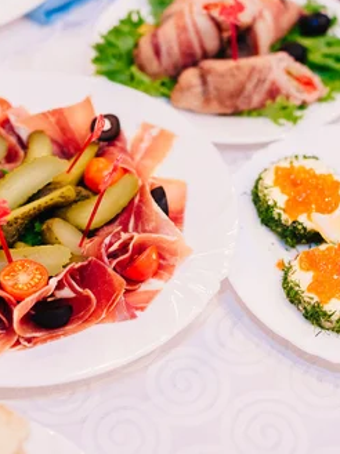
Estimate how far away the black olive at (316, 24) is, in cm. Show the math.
Opposite edges: (296, 24), (331, 24)
Real span ≈ 2.6 cm
Span in the image = 331 - 296 = 35 px
Focal length ≈ 1310 px
Distance = focal length × real span / span in the image = 1310 × 2.6 / 35 = 97.3 cm
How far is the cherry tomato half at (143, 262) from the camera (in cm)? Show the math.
Opposite edges: (124, 277), (157, 250)
Real span ≈ 2.6 cm
Span in the image = √((157 - 124)² + (277 - 250)²) = 43 px
Distance = focal length × real span / span in the image = 1310 × 2.6 / 43 = 79.2 cm
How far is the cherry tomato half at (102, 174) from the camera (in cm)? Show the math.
Opposite edges: (85, 185), (115, 162)
Real span ≈ 2.4 cm
Span in the image = √((115 - 85)² + (185 - 162)²) = 38 px
Distance = focal length × real span / span in the image = 1310 × 2.4 / 38 = 82.7 cm
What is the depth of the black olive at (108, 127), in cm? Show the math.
Opposite edges: (89, 128), (120, 128)
Real span ≈ 2.0 cm
Span in the image = 120 - 89 = 31 px
Distance = focal length × real span / span in the image = 1310 × 2.0 / 31 = 84.5 cm
